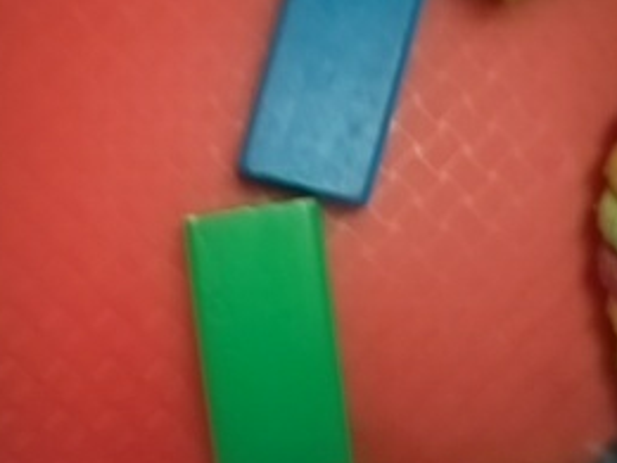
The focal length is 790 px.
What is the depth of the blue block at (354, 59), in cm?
16.1
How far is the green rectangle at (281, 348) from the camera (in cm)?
16.0
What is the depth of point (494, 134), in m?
0.177
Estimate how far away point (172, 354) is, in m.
0.173
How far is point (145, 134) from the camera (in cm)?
17.2
